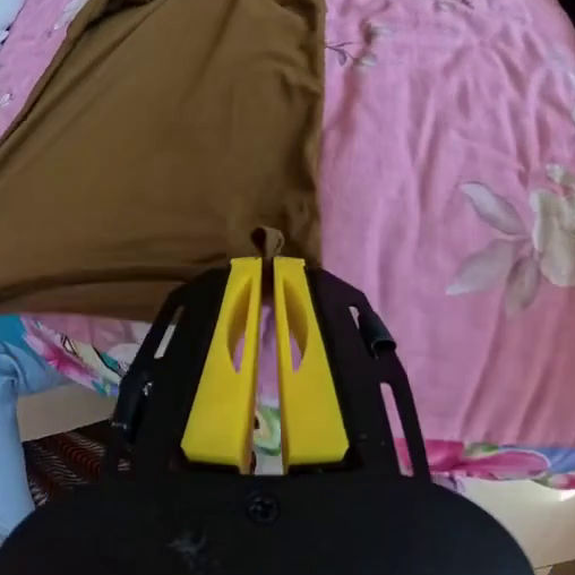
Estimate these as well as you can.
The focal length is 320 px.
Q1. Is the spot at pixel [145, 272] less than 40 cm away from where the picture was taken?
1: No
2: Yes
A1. 2

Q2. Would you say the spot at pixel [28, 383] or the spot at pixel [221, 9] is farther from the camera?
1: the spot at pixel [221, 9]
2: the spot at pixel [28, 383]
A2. 2

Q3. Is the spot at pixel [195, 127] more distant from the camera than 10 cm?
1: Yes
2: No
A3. 1

